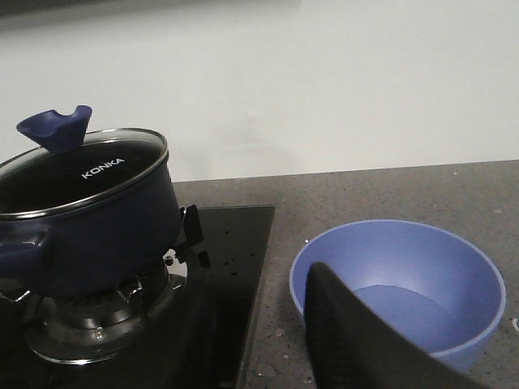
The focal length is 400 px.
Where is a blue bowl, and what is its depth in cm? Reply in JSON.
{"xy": [427, 281], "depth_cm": 34.7}
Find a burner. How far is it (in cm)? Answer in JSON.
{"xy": [78, 330], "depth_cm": 36.6}
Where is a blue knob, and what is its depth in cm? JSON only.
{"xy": [58, 133], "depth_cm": 33.0}
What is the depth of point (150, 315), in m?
0.375
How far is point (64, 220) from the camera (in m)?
0.294
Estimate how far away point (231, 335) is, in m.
0.352
